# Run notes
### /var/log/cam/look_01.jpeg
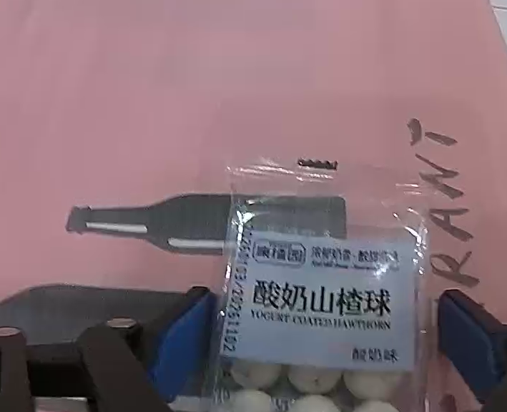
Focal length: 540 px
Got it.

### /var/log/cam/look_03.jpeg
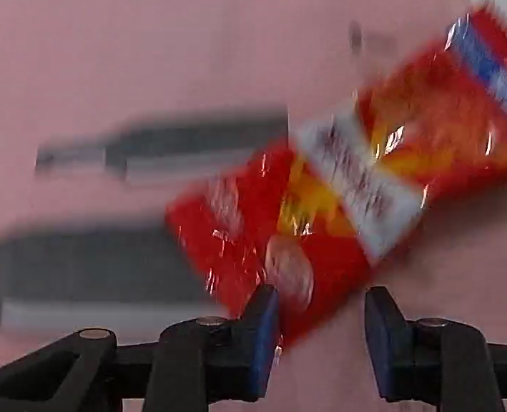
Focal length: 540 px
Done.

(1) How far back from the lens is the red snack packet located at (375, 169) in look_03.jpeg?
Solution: 163 mm.
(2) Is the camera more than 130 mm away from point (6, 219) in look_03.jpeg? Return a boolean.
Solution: True
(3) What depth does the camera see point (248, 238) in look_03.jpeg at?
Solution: 169 mm.
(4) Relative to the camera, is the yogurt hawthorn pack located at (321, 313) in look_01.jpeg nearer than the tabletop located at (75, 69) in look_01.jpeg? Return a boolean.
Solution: True
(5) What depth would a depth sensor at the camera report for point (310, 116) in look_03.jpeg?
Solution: 193 mm.
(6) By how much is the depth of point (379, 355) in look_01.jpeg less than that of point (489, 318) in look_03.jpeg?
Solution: 27 mm.
